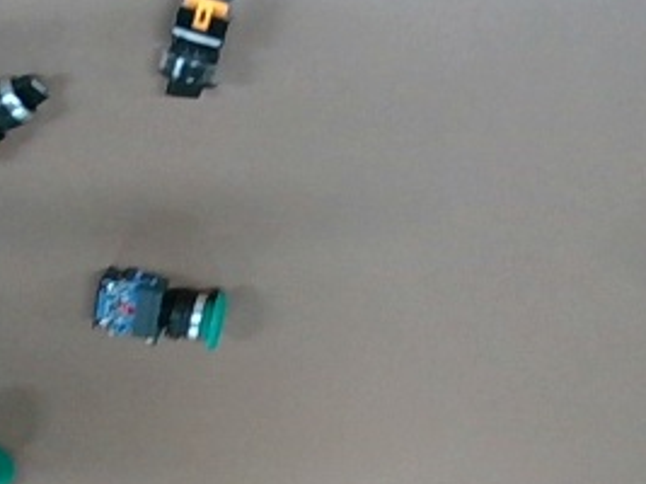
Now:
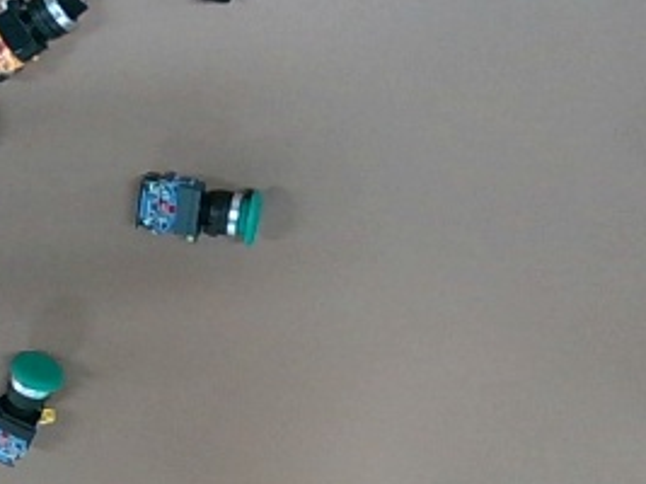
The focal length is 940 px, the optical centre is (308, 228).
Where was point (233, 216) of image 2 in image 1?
[195, 319]
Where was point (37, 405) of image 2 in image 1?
out of view
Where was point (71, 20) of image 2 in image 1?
[28, 111]
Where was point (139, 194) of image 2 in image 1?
[96, 293]
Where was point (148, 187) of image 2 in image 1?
[107, 287]
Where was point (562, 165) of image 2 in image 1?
[546, 277]
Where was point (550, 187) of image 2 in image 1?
[533, 299]
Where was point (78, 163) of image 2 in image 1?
[34, 255]
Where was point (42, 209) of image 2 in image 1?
out of view
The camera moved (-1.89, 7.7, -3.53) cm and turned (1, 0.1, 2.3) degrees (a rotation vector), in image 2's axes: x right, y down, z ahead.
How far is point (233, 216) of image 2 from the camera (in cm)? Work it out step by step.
Same point in image 1: (195, 319)
Lens distortion: small
Without the rotation = (195, 319) rotated by (-1, -0.1, -2.3) degrees = (197, 340)
Disparity in y = 340 - 216 = 124 px
Pixels from centre = 340 - 228 = 112 px
Depth = (focal length * move down - pixels from centre * move ahead) / disparity = (940 * 7.7 - 112 * (-3.53)) / 124 = (7238 - (-395.36)) / 124 = 7633.36 / 124 = 61.6 cm
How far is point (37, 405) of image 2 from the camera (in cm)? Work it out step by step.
Same point in image 1: out of view, so can't triangulate
Depth by eye ≈ 65.0 cm
